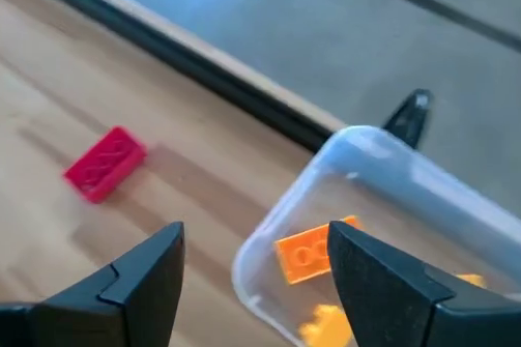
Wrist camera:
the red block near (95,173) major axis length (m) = 0.063
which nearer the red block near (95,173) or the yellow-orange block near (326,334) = yellow-orange block
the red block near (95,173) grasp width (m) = 0.036
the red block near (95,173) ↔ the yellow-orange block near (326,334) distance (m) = 0.218
